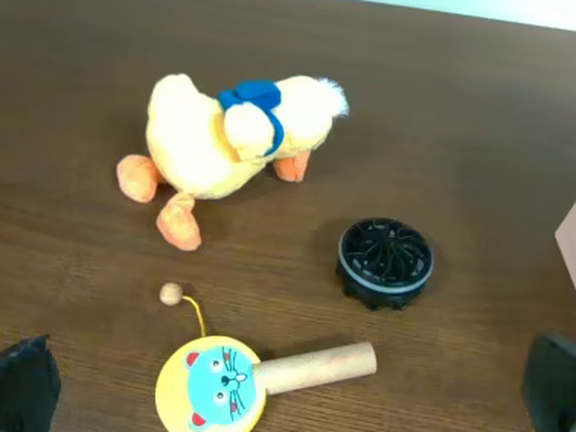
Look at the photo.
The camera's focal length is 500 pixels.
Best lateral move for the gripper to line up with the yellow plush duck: left.
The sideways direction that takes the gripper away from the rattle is right.
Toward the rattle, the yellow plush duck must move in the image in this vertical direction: down.
